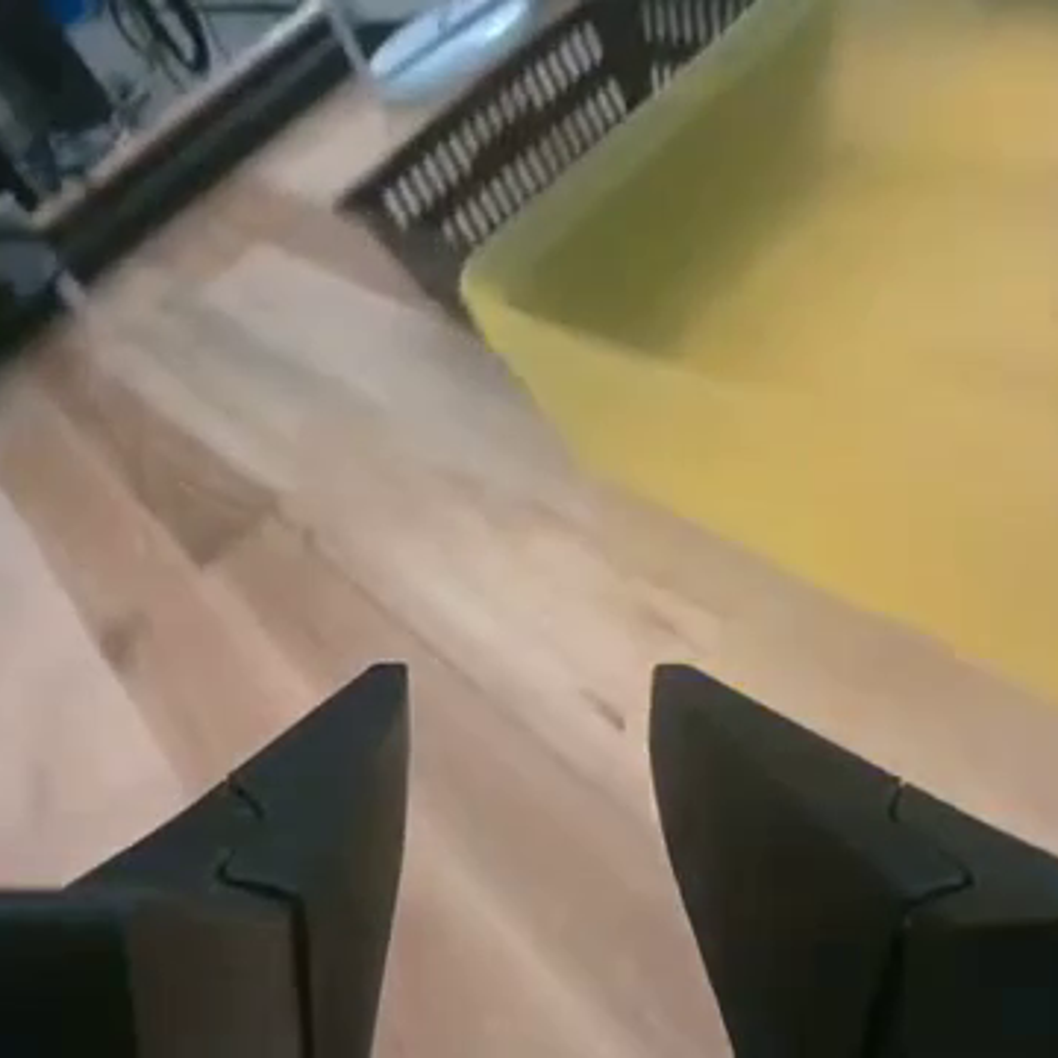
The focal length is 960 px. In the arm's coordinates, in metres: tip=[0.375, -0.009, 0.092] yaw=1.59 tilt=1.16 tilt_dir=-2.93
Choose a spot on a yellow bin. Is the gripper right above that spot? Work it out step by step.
Yellow bin: pixel (930, 304)
Spot straight below the gripper: (730, 993)
Error right in the image ≈ 0.093 m
Error up in the image ≈ 0.174 m
Image right, in the arm's axes = (cos(yaw), sin(yaw)) = (cos(1.59), sin(1.59)) = (-0.019, 1.000)
Image up, in the arm's axes = (-sin(yaw), cos(yaw)) = (-1.000, -0.019)
Move = error right × image right + error up × image up = 0.093 × (-0.019, 1.000) + 0.174 × (-1.000, -0.019) = (-0.176, 0.090) m
New position = tip + move = (0.375, -0.009) + (-0.176, 0.090) = (0.199, 0.081) m
Distance to move = √((-0.176)² + 0.090²) = 0.198 m
Lined up (within 0.02 m)? 0.198 ≥ 0.02, so no
